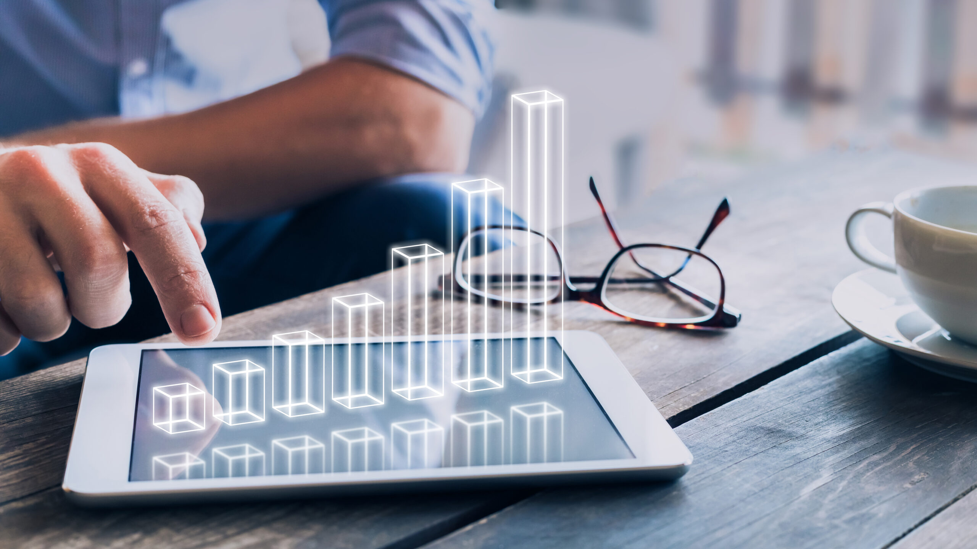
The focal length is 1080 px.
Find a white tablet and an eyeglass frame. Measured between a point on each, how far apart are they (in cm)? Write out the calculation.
White tablet: pixel (360, 419), depth ≈ 38.3 cm
Eyeglass frame: pixel (603, 280), depth ≈ 50.1 cm
Offset in the image plane ≈ 11.0 cm
Depth offset = 50.1 - 38.3 = 11.8 cm
Straight-line distance = √(offset in the image plane² + depth offset²) = √(11.0² + 11.8²) = 16.1 cm
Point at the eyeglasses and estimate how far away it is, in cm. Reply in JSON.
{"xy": [611, 291], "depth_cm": 51.9}
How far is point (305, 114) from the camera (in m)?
0.677
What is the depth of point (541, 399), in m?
0.397
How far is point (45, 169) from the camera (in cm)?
41.5
